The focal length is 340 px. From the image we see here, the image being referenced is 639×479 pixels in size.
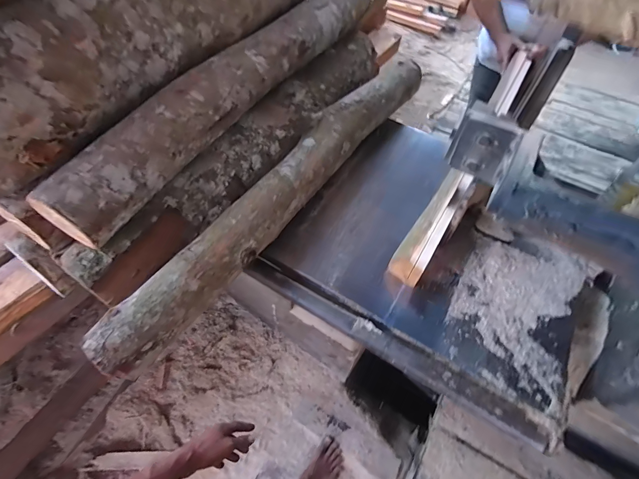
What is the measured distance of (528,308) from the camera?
0.754 meters

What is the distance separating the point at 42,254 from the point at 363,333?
732 millimetres

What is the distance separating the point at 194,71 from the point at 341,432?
1.292 meters

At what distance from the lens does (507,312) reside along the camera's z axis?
2.454ft

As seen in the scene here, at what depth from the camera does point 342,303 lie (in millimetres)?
757

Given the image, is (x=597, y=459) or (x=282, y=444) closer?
(x=597, y=459)

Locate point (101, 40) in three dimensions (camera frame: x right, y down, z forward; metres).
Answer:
(-0.383, -0.351, 0.595)

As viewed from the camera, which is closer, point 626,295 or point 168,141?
point 168,141

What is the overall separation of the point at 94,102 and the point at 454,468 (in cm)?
108.2

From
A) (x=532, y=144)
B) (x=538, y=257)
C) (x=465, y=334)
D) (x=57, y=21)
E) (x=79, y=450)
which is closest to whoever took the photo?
(x=532, y=144)

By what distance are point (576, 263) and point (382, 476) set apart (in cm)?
96.1

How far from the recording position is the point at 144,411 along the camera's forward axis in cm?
128.1

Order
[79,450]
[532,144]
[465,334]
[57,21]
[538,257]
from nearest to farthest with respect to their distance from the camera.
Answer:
[532,144] → [57,21] → [465,334] → [538,257] → [79,450]

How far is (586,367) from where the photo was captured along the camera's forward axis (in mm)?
793

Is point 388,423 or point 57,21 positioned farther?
point 388,423

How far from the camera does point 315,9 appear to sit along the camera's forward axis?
0.911 metres

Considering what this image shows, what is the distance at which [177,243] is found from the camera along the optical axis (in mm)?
736

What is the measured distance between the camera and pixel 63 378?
105.0cm

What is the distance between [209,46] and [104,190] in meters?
0.424

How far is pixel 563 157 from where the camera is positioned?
7.388 feet

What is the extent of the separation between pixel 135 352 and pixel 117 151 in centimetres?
35.7

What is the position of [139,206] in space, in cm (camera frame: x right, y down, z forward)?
(-35.0, -6.5, 65.7)

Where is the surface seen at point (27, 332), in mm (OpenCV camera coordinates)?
(-757, 241, 877)
